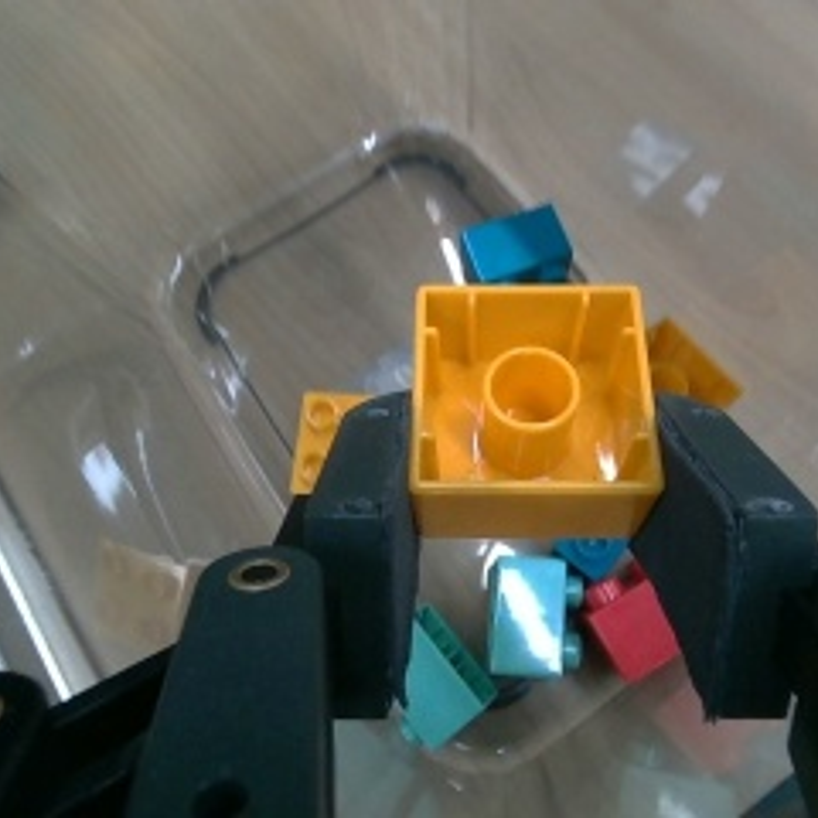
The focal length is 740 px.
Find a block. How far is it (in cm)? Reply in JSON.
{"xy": [553, 434], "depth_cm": 9.3}
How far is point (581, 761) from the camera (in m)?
0.204
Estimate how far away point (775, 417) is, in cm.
23.2
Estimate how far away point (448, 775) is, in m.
0.205
